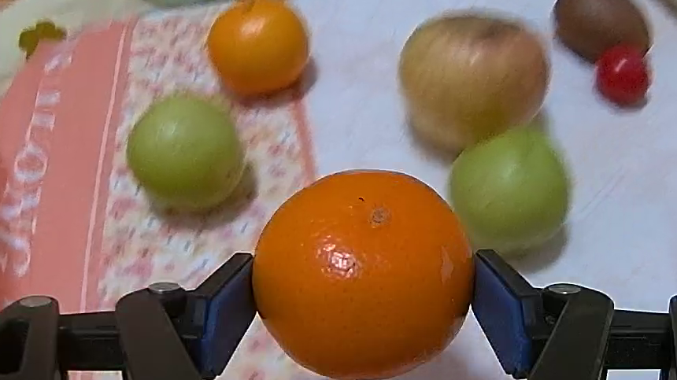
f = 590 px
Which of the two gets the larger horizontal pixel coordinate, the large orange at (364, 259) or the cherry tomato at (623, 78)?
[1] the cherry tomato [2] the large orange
1
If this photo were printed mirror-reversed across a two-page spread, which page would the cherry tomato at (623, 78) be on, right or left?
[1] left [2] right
1
